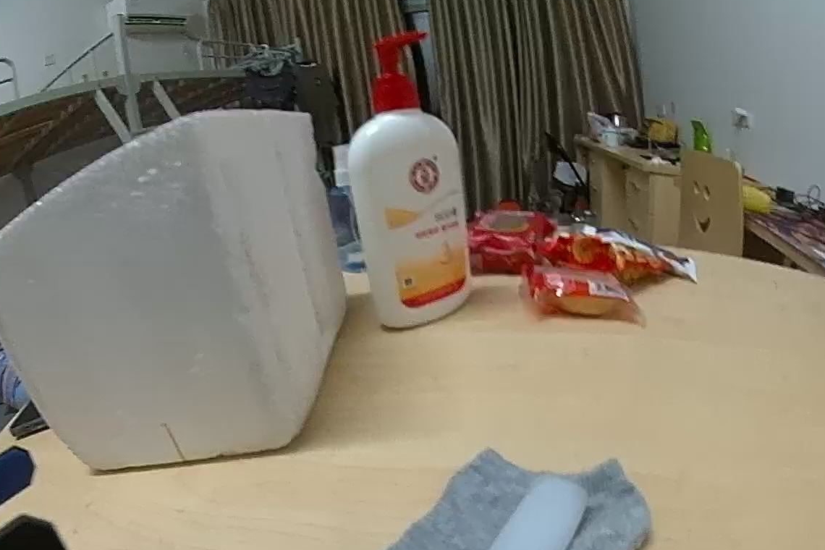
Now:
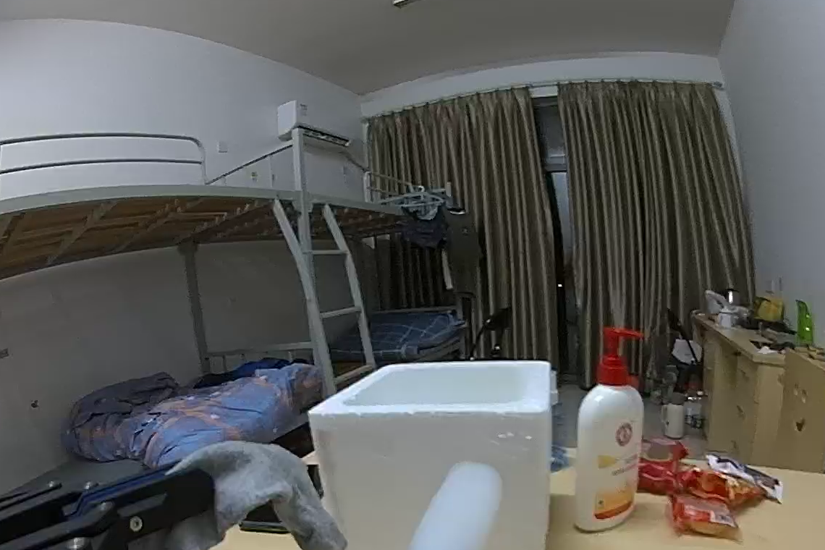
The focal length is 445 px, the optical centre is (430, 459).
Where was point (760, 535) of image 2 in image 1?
[672, 316]
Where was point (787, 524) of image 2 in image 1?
[708, 307]
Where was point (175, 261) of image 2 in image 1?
[12, 188]
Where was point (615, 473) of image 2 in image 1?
[421, 235]
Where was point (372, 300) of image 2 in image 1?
hidden
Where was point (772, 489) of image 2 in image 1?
[680, 265]
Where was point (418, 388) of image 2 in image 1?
hidden
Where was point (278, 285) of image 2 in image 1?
hidden
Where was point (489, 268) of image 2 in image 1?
[348, 115]
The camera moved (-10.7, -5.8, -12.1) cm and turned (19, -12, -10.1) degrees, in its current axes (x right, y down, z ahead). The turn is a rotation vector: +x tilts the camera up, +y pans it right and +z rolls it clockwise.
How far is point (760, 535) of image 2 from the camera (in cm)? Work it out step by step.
In image 1: (672, 316)
Lens distortion: too large to triangulate
Depth ≈ 36.3 cm
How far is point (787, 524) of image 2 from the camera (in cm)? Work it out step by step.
In image 1: (708, 307)
Lens distortion: too large to triangulate
Depth ≈ 37.0 cm
